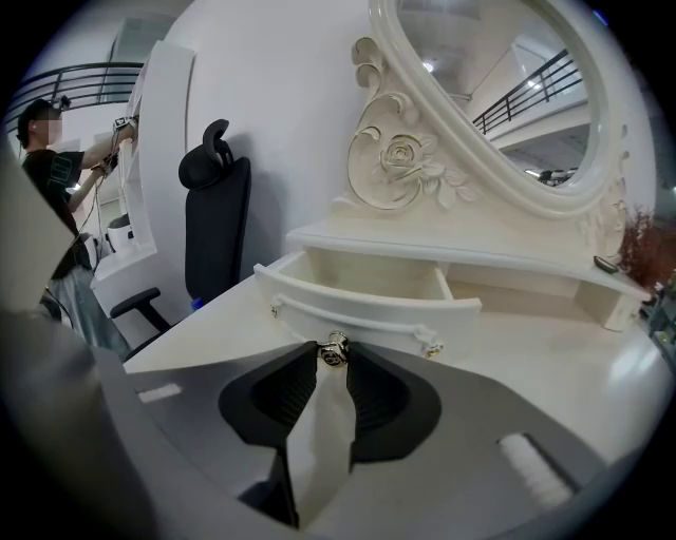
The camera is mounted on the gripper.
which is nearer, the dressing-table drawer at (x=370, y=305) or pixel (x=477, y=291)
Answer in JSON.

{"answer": "dressing-table drawer at (x=370, y=305)"}

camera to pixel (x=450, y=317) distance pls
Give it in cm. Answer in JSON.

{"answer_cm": 9.5}

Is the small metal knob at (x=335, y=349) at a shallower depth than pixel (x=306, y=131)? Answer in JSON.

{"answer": true}

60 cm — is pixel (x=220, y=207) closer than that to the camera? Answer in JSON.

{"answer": true}

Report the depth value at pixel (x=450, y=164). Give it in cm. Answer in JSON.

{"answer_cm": 17.7}

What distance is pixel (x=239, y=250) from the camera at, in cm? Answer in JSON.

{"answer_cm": 33.7}

